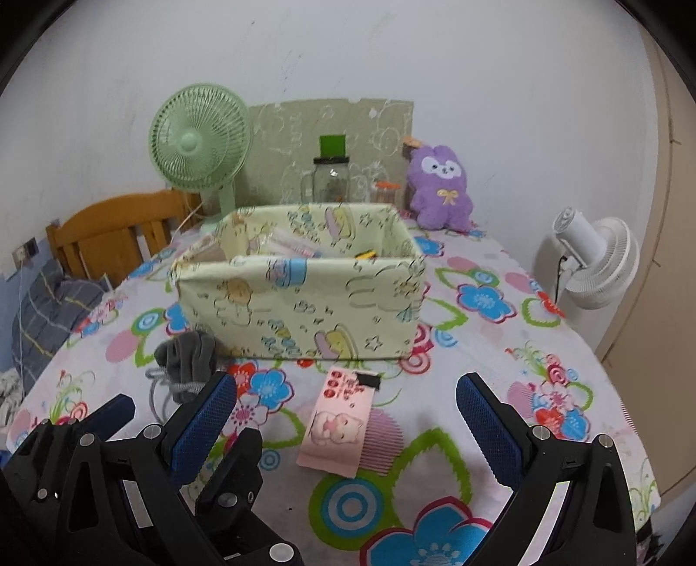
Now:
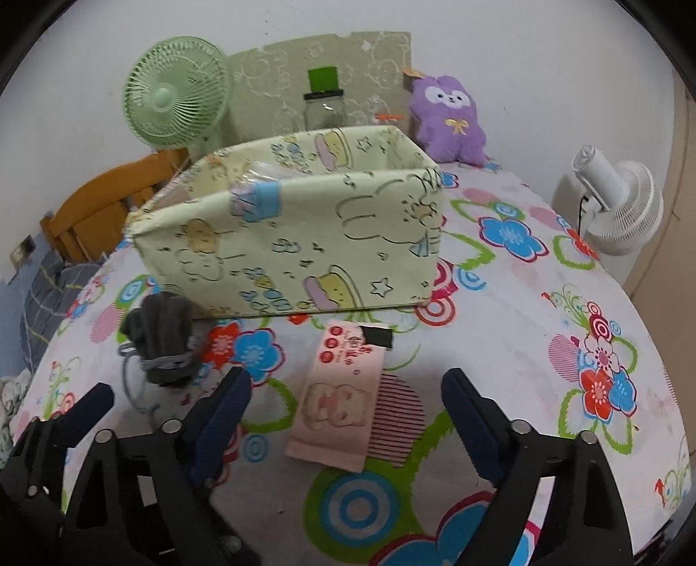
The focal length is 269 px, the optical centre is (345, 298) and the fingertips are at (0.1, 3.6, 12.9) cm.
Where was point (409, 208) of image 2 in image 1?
[399, 286]
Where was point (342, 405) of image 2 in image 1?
[341, 429]
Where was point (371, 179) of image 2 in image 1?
[373, 265]
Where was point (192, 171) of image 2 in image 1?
[221, 227]
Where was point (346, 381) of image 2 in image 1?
[344, 411]
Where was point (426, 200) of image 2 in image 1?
[412, 281]
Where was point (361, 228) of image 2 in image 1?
[362, 298]
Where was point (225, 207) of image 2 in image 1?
[262, 273]
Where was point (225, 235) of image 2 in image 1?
[258, 293]
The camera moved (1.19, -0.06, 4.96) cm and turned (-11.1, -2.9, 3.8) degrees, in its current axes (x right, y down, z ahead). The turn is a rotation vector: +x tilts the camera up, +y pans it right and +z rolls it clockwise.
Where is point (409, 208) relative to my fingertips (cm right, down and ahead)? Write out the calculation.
Same point in image 1: (399, 286)
Lens distortion: too large to triangulate
Depth ~ 12.6 cm
Right of the camera ~ 3.2 cm
Down from the camera ~ -4.5 cm
From the fingertips = (right, down, depth) - fingertips = (3.2, -4.5, 12.6) - (0.1, 3.6, 12.9) = (3.1, -8.1, -0.3) cm
Between the fingers? no
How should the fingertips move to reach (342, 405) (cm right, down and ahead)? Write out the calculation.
Same point in image 1: (341, 429)
Lens distortion: too large to triangulate
Depth ~ 13.0 cm
Right of the camera ~ -0.2 cm
Down from the camera ~ 5.5 cm
From the fingertips = (right, down, depth) - fingertips = (-0.2, 5.5, 13.0) - (0.1, 3.6, 12.9) = (-0.3, 1.9, 0.1) cm
Between the fingers? no
